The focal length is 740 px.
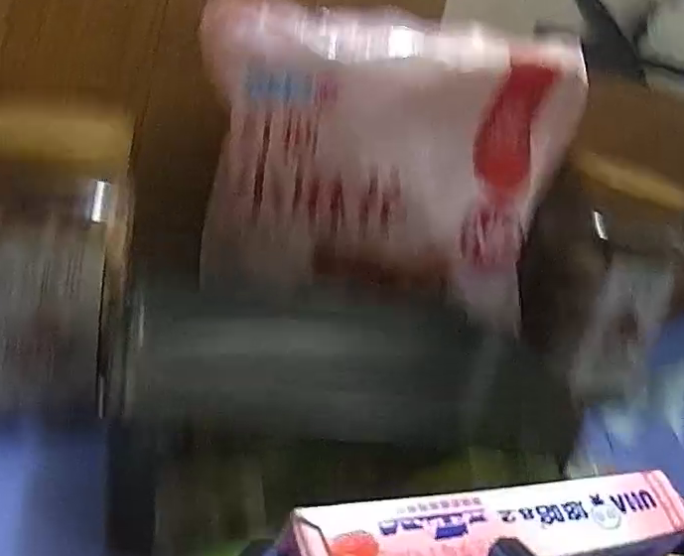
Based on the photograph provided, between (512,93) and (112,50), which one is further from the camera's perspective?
(512,93)

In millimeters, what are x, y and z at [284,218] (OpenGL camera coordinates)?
(-32, 33, -412)

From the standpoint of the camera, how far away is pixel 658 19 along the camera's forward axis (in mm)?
530

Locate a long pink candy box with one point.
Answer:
[482, 547]

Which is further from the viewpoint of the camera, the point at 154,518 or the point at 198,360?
the point at 198,360

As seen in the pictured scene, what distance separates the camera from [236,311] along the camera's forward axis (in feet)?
1.299

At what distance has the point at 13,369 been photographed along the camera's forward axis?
0.344 m

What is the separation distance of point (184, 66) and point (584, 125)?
0.943 feet

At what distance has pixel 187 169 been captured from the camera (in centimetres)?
43.6

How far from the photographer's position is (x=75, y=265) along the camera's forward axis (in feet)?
1.144

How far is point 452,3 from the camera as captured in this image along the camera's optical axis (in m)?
0.469

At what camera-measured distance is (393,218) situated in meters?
0.420

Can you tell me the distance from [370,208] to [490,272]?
87mm

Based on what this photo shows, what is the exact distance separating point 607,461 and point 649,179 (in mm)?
219

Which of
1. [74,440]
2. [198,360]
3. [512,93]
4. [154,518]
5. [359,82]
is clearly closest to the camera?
[154,518]

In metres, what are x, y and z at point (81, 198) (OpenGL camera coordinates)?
(-0.129, 0.042, -0.351)

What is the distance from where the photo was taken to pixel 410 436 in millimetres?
293

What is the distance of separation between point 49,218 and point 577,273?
32.5 centimetres
